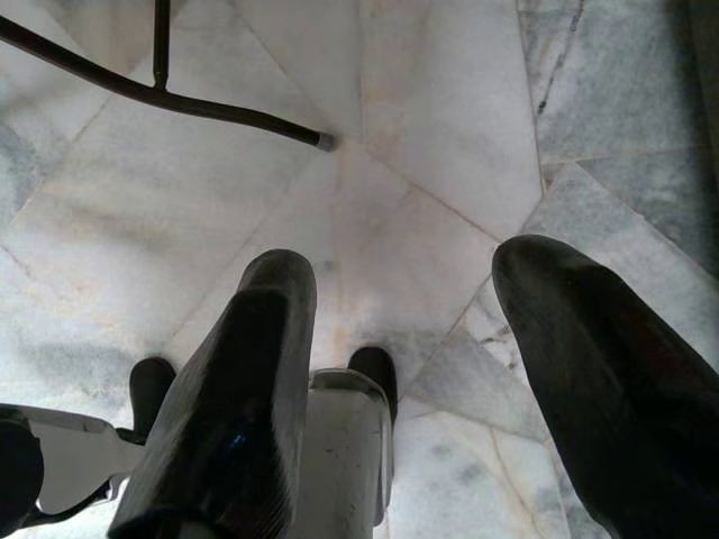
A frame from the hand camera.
[INFO] the floor at 372,112 depth value (inches): 27.0
[INFO] viewer distance to pixel 672,180 (inches): 26.0
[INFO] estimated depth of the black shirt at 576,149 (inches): not in the image
[INFO] depth of pixel 598,152 (inches): 26.3
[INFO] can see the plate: no
